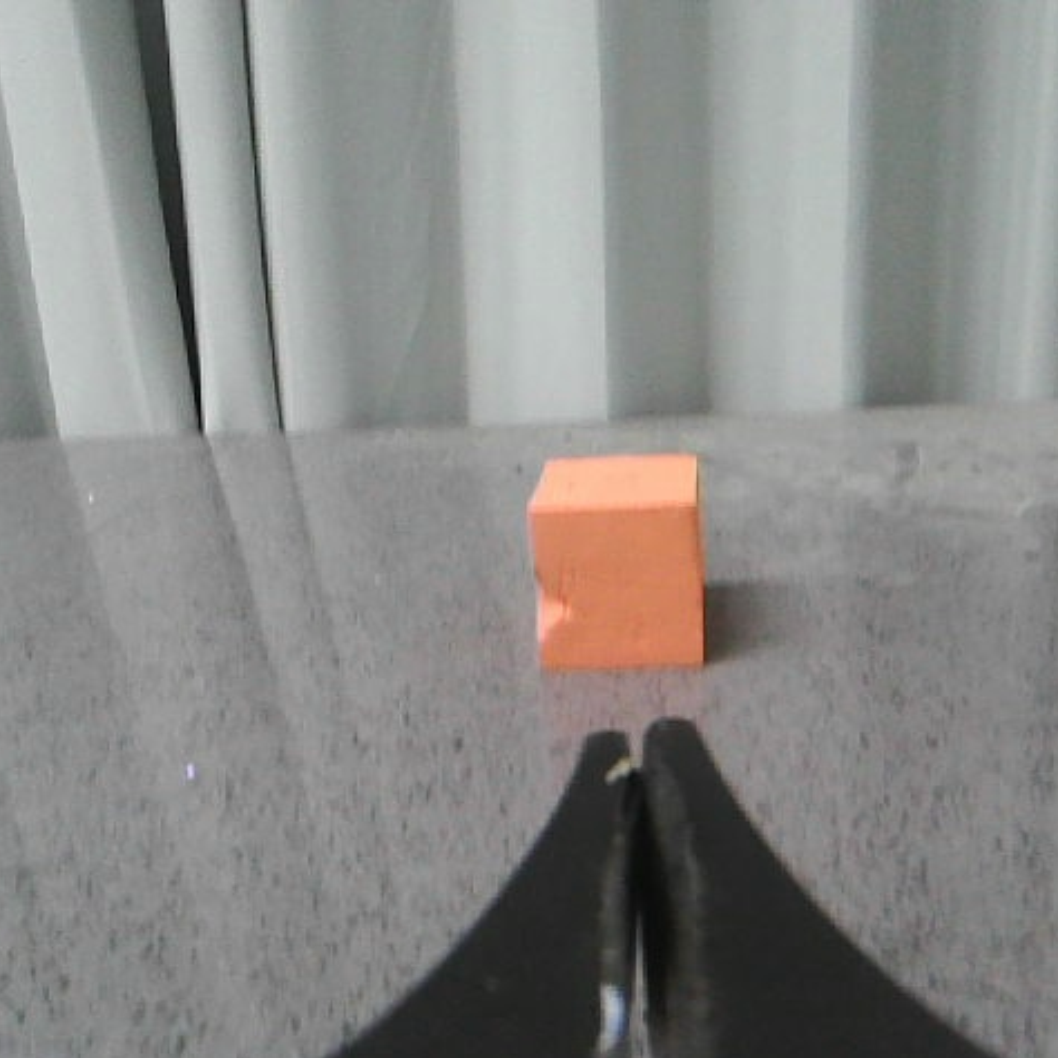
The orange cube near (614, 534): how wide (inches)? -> That'd be about 2.3 inches.
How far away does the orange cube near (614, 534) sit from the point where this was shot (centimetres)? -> Approximately 37.7 centimetres.
